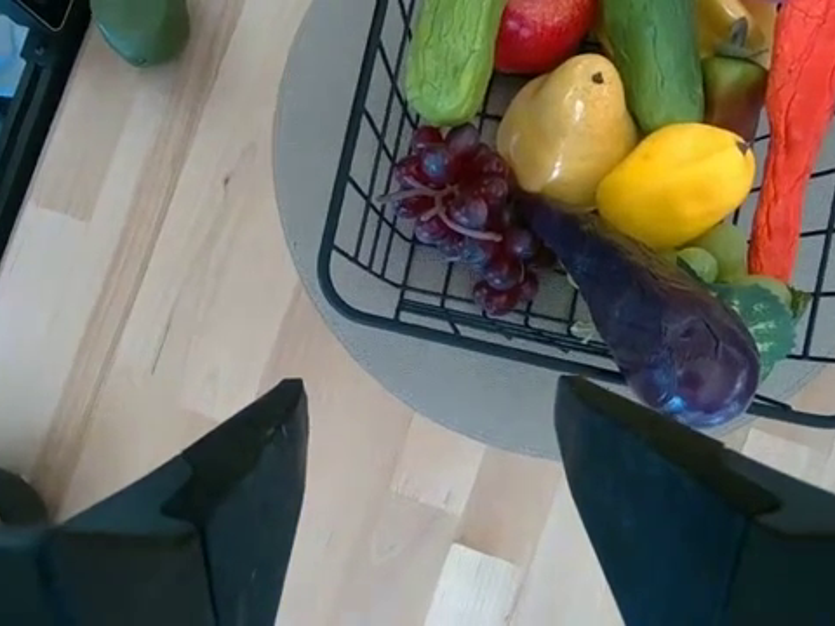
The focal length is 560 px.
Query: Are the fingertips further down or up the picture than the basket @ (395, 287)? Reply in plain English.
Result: The fingertips are further down in the picture.
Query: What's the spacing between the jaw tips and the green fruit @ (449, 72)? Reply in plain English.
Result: The gap from the gripper tips to the green fruit @ (449, 72) is around 7.8 inches.
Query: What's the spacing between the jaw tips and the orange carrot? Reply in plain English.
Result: The gap from the gripper tips to the orange carrot is around 10.6 inches.
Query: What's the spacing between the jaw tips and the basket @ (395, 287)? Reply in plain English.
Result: The gap from the gripper tips to the basket is around 9.4 inches.
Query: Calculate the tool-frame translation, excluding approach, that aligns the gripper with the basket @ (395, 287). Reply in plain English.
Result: The alignment correction needed for the basket @ (395, 287) in the gripper frame is 0.3 inches to the right and 2.0 inches down.
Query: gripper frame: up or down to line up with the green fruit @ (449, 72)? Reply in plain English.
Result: For pointing at the green fruit @ (449, 72), the required vertical shift in the gripper's frame is up.
